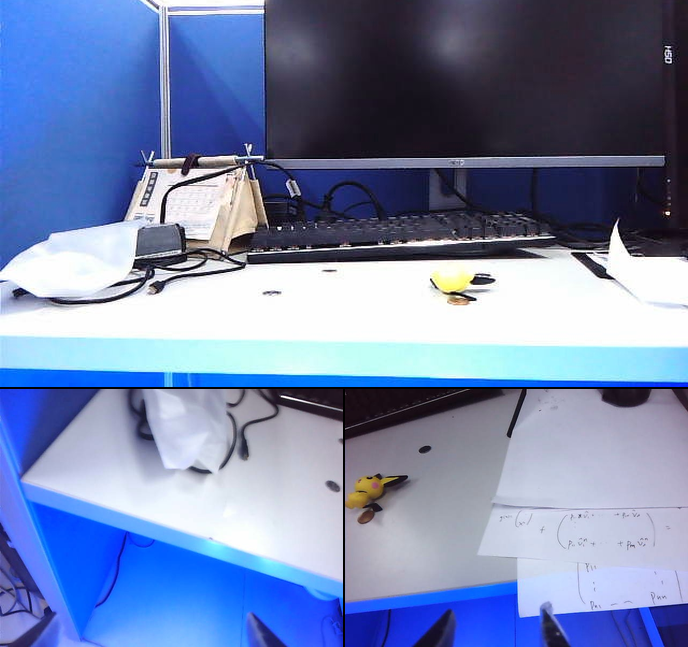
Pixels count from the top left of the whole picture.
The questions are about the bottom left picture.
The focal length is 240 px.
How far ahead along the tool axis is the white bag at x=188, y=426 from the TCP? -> 18.8 cm
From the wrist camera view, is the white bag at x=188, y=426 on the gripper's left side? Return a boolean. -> false
